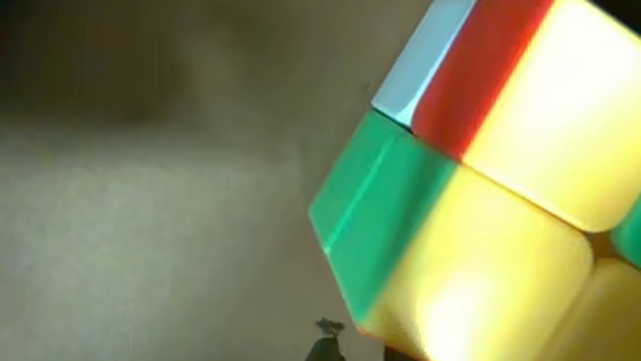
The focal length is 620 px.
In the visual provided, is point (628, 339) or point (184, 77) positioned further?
point (184, 77)

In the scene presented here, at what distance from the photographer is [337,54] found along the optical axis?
0.121m

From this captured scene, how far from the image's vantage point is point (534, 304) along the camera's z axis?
0.293ft

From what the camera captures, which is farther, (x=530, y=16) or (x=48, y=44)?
(x=48, y=44)

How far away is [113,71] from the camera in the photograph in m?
0.117

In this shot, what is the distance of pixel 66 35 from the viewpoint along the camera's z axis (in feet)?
0.374

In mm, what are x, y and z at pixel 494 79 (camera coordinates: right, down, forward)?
(24, -14, 83)

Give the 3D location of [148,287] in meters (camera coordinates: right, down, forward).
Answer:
(-0.034, 0.021, 0.127)

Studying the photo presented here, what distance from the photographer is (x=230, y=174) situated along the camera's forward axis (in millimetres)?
124

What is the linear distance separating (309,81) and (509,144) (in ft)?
0.161

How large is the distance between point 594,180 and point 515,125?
0.58 inches

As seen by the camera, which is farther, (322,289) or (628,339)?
(322,289)

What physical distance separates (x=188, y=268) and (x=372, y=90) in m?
0.051

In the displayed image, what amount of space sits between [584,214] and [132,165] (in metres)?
0.082

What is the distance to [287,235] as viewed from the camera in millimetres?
128

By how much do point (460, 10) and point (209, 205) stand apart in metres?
0.061

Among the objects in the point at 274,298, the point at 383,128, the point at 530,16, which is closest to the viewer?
the point at 530,16

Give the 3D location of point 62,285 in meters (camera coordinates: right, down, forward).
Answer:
(-0.050, 0.020, 0.125)

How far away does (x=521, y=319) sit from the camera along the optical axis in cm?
9.0

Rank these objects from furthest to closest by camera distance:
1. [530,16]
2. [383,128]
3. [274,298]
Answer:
1. [274,298]
2. [383,128]
3. [530,16]

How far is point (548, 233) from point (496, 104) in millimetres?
21

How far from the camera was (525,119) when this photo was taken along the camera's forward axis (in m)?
0.083

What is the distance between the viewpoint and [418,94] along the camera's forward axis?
0.337 ft
